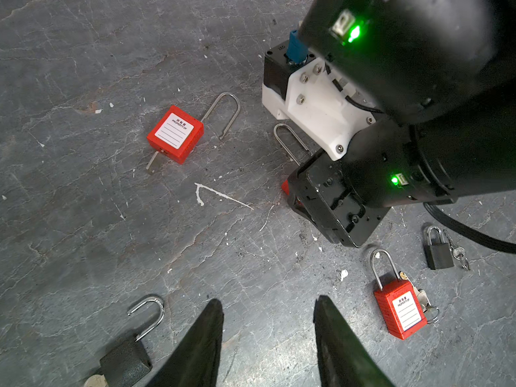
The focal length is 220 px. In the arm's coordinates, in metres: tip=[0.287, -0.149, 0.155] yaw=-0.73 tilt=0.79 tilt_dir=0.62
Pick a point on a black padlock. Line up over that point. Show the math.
Black padlock: at (126, 365)
Spot straight below the gripper: (237, 283)
Error right in the image ~ -0.091 m
Error up in the image ~ -0.056 m
Image right, in the arm's axes = (cos(yaw), sin(yaw)) = (cos(-0.73), sin(-0.73)) = (0.745, -0.667)
Image up, in the arm's axes = (-sin(yaw), cos(yaw)) = (0.667, 0.745)
Move = error right * image right + error up * image up = -0.091 * (0.745, -0.667) + (-0.056) * (0.667, 0.745) = (-0.105, 0.019) m
Target = tip + move = (0.287, -0.149) + (-0.105, 0.019) = (0.182, -0.130) m
Length of the move = sqrt((-0.105)**2 + 0.019**2) = 0.107 m
Already lined up (within 0.02 m)? 0.107 >= 0.02, so no
